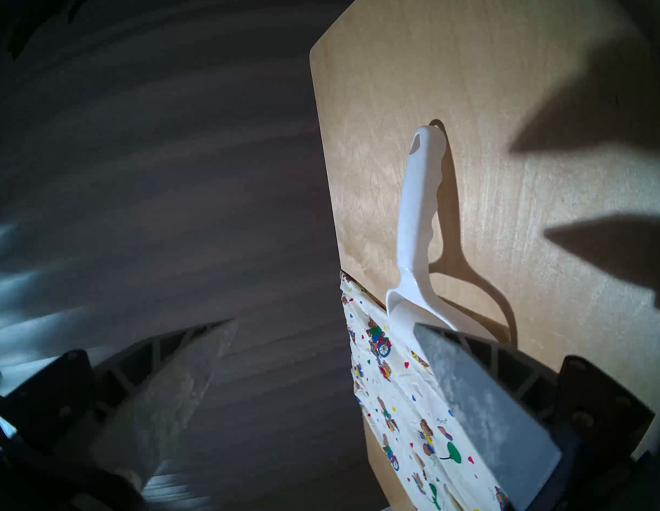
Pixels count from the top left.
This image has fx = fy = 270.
From the lens, the spot at pixel column 262, row 66 is about 32.2 in away.
The z-distance from the camera to the spot at pixel column 237, row 429 is 58.1 in.
In the real scene, the spot at pixel column 237, row 429 and the spot at pixel column 111, row 92 are separated by 69.9 in, point to point.
Seen from the camera, the spot at pixel column 247, row 504 lies at a depth of 72.5 in.
The range from the camera to the spot at pixel column 96, row 263 is 35.7 in.
Along the camera's viewing axis, the spot at pixel column 475, row 396 is 2.7 in out.
Measured in 3D, the distance from the spot at pixel column 96, row 263 to the spot at pixel column 475, row 396 is 50.2 in.
Looking through the camera, the spot at pixel column 111, row 92 is about 27.2 in away.
